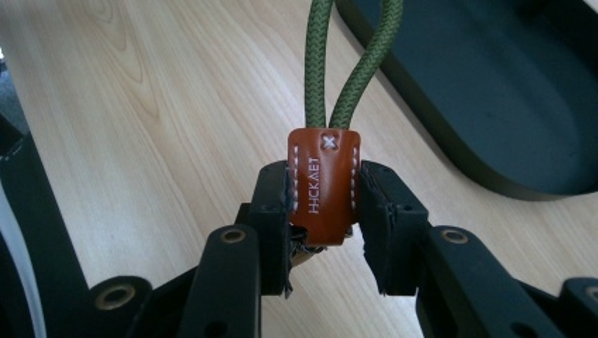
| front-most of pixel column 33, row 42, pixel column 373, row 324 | Pixel column 373, row 324 |
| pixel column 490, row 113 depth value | 25 cm |
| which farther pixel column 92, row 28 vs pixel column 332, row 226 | Pixel column 92, row 28 |
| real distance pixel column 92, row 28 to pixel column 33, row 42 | 5 cm |
